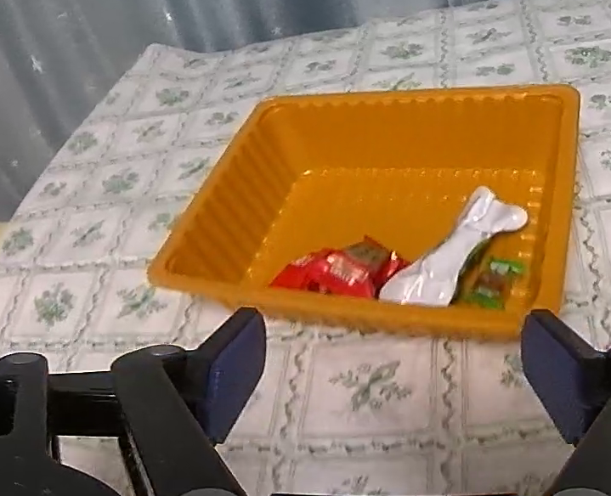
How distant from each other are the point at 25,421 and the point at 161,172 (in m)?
0.603

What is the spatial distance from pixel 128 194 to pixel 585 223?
1.457 feet

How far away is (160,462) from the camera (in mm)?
71

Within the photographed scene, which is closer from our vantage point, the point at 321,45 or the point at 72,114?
the point at 321,45

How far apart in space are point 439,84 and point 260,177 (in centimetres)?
21.9

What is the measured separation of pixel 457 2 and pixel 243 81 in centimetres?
29.5

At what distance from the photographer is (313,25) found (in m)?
0.875

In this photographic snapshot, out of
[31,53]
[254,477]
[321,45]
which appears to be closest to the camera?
[254,477]

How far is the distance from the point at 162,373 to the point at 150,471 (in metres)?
0.026

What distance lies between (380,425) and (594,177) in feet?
0.821

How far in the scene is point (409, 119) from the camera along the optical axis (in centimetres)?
49.3

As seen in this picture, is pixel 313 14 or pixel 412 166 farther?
pixel 313 14

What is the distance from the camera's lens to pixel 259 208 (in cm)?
52.5

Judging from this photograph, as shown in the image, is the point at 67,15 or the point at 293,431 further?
the point at 67,15

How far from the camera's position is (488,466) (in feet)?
1.070

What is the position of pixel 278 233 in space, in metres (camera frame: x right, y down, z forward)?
(-0.022, -0.011, 0.525)

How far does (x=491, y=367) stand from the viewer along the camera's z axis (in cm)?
37.3

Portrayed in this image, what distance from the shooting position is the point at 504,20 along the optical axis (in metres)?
0.673

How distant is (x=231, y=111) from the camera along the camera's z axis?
70.8cm

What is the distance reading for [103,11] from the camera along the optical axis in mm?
883

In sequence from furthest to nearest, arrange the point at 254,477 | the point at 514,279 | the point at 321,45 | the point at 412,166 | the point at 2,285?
the point at 321,45
the point at 2,285
the point at 412,166
the point at 514,279
the point at 254,477

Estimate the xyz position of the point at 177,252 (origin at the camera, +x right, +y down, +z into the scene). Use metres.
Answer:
(-0.092, 0.005, 0.450)

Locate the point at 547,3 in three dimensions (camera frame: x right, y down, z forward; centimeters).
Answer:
(28.5, -28.9, 67.9)
